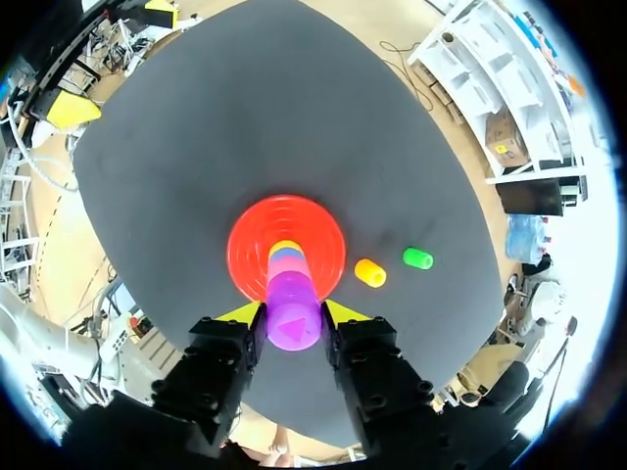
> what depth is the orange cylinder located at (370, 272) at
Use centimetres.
27
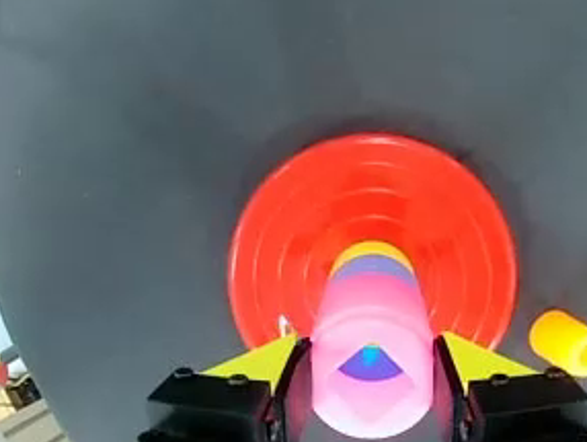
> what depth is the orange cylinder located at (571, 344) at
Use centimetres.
19
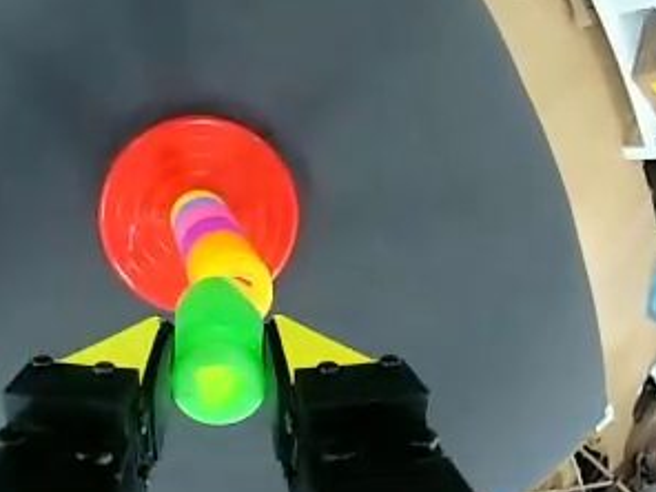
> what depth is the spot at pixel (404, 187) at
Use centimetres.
45
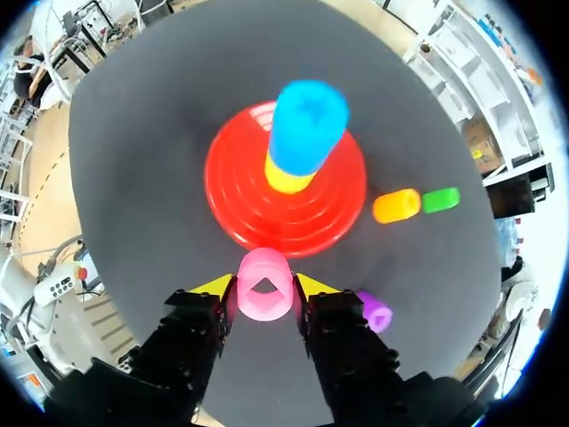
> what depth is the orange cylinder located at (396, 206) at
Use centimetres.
17
